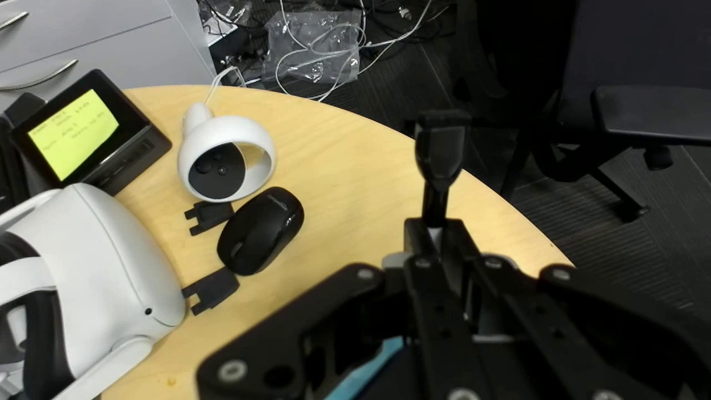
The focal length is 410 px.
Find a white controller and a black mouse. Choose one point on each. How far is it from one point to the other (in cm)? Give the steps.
White controller: at (228, 158), depth ≈ 42.2 cm
Black mouse: at (261, 230), depth ≈ 38.7 cm
Gap in the image plane ≈ 8.4 cm
Depth gap = 42.2 - 38.7 = 3.5 cm
Total distance = sqrt(gap in the image plane^2 + depth gap^2) = sqrt(8.4^2 + 3.5^2) = 9.1 cm
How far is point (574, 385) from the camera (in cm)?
7.2
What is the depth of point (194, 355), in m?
0.38
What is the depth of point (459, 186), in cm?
42.2
